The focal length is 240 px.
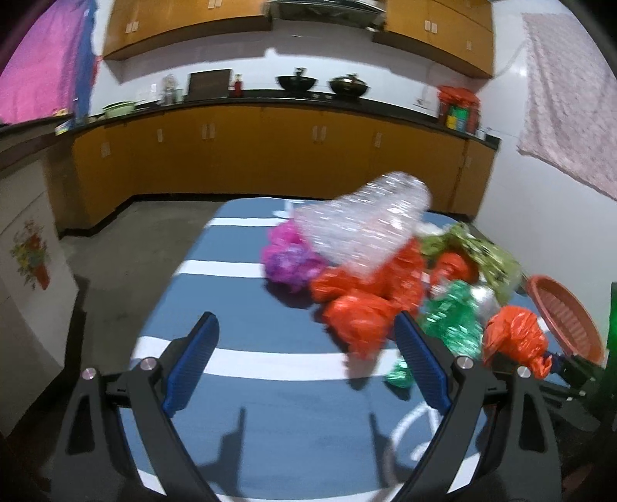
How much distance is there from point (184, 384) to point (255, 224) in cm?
34.3

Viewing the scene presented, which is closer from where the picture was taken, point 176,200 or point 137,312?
point 137,312

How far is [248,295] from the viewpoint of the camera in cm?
25.7

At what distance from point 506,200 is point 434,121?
0.996 metres

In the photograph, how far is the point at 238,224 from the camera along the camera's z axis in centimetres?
39.4

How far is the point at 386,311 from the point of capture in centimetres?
18.2

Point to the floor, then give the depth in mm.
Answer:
(127,247), 1119 mm

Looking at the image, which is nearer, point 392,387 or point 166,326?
point 392,387

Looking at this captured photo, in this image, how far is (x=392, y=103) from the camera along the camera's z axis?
174.1 centimetres

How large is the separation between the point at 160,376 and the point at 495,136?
240.2 centimetres

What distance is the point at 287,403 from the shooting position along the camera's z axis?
16.0cm

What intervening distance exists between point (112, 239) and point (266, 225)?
4.723ft

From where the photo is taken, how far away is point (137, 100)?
1506mm

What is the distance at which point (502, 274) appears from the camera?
0.211 metres

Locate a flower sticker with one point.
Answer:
[29, 255]

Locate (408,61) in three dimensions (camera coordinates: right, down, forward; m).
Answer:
(0.925, -1.753, 1.494)

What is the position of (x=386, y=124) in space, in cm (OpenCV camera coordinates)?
(53.9, -87.5, 139.0)

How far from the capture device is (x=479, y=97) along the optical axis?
1.466 m

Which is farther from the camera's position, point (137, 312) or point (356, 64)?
point (356, 64)
